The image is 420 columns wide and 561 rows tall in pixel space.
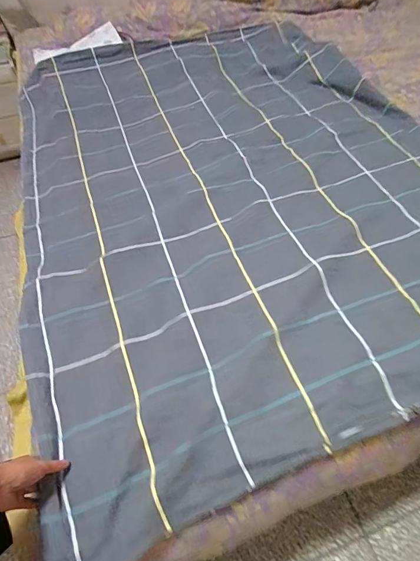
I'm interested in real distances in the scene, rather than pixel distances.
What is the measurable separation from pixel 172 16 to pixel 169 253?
1215 mm

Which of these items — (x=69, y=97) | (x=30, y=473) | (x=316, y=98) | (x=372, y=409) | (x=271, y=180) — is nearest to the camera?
(x=30, y=473)

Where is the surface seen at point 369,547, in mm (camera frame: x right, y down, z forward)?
(421, 705, 821)

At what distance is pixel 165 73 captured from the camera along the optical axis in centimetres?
134.2

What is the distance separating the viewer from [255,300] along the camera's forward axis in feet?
2.246

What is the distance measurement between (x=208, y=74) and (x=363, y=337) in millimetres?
1114

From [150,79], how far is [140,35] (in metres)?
0.411

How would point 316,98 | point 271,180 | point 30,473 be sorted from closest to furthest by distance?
point 30,473
point 271,180
point 316,98

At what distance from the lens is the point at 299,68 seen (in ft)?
4.123

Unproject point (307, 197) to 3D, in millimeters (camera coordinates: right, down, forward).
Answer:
(244, -195, 863)

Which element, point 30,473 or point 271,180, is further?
point 271,180

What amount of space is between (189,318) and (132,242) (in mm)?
265

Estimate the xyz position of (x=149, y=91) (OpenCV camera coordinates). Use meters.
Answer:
(-0.188, -0.634, 1.328)

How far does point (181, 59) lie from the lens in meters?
1.361

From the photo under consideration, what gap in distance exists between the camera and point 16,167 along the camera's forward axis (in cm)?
207.4

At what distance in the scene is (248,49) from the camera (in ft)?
4.460

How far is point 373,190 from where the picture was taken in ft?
2.788

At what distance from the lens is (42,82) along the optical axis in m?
1.352

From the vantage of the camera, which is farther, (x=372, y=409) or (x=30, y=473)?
(x=372, y=409)

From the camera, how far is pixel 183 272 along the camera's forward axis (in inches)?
30.29

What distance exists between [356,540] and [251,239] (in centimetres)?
83.2

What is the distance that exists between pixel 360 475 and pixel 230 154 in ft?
2.789

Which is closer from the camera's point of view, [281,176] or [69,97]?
[281,176]
